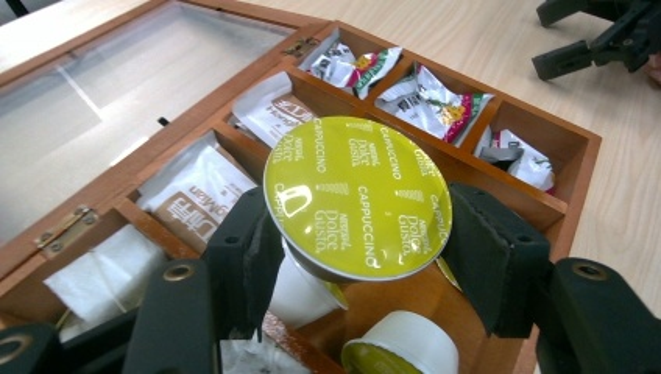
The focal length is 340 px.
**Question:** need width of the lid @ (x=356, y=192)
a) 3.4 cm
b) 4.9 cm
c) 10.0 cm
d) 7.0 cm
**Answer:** b) 4.9 cm

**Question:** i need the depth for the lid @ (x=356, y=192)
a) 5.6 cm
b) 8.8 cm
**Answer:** b) 8.8 cm

